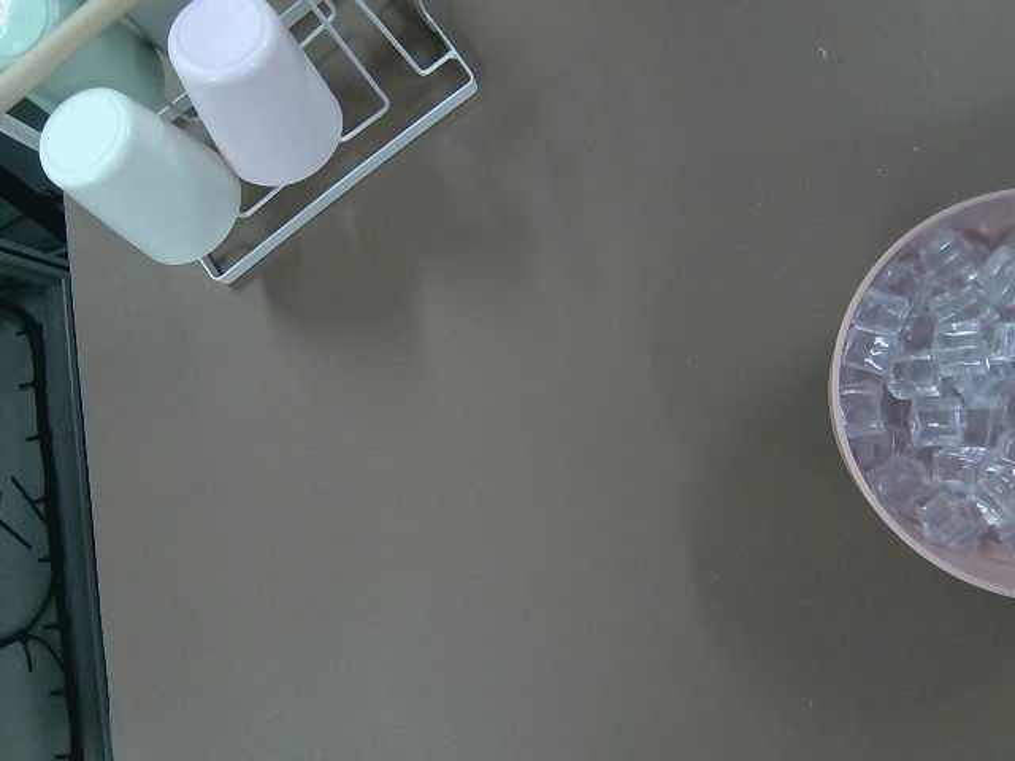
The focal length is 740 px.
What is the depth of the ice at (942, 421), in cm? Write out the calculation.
Actual span ~ 2.9 cm
Endpoints: (909, 423), (966, 420)
Span in the image = sqrt((966 - 909)**2 + (423 - 420)**2) = 57 px
Depth = focal length * actual span / span in the image = 740 * 2.9 / 57 = 37.6 cm
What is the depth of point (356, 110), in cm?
51.8
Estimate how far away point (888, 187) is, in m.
0.458
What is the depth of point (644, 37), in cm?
49.1
